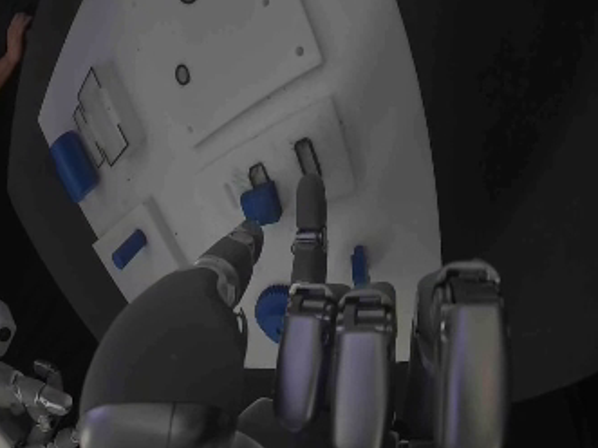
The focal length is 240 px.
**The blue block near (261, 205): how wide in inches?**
Maybe 1.0 inches.

